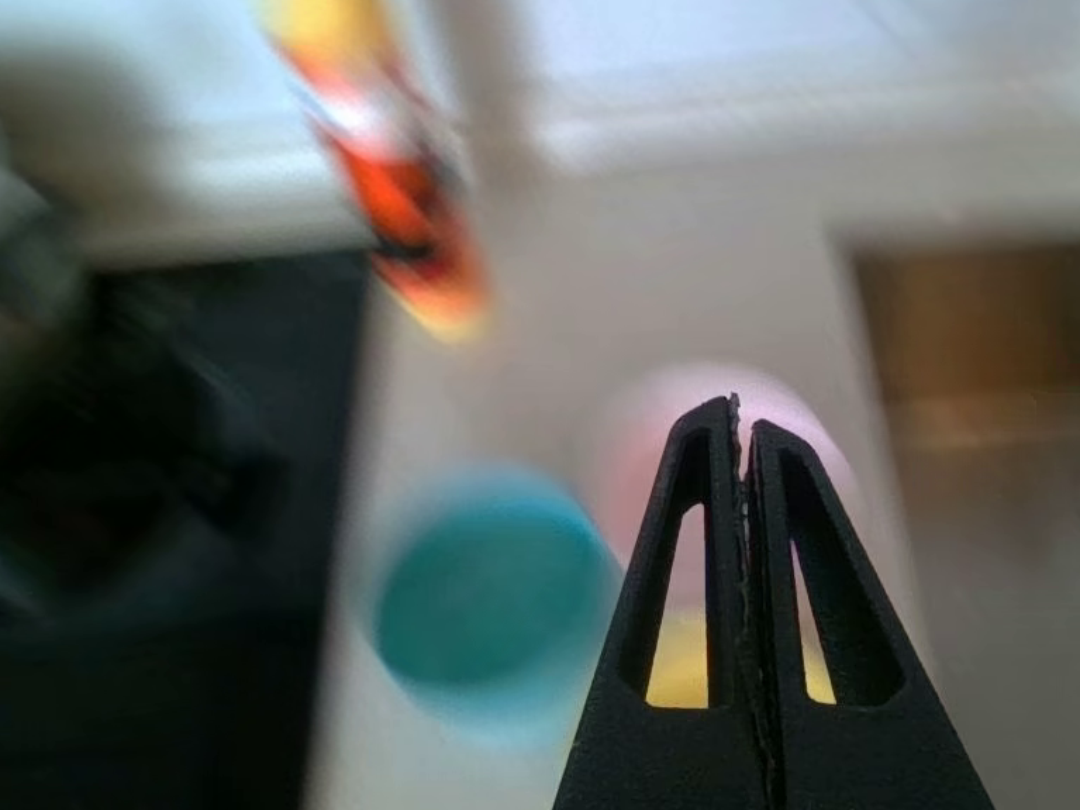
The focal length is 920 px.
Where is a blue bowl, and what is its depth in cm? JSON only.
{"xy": [489, 597], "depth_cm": 45.3}
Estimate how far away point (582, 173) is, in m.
0.624
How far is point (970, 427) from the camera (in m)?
0.728
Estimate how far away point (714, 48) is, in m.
0.583
